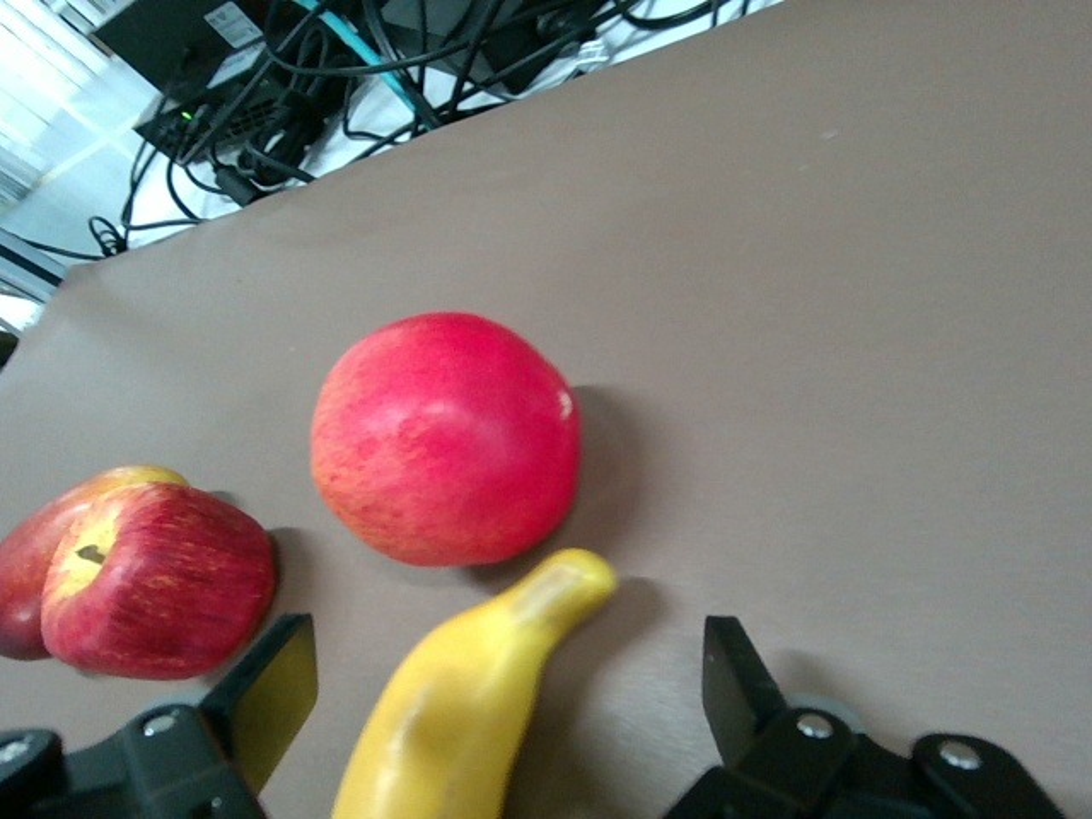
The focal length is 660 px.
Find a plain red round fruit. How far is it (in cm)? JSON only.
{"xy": [446, 427], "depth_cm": 16.3}
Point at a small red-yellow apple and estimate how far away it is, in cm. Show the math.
Location: (161, 580)
Opposite edges: (148, 677), (172, 484)
Apparent size = √((172 − 148)² + (677 − 484)²) = 194 px
Real size ≈ 6.6 cm
Depth = focal length × real size / apparent size = 660 × 6.6 / 194 = 22.5 cm
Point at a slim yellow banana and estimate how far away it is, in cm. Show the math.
Location: (437, 746)
Opposite edges: (407, 657), (527, 718)
Apparent size = √((527 − 407)² + (718 − 657)²) = 135 px
Real size ≈ 3.4 cm
Depth = focal length × real size / apparent size = 660 × 3.4 / 135 = 16.6 cm
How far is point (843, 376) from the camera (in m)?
0.180
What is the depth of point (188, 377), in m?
0.403
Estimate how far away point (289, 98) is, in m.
0.481
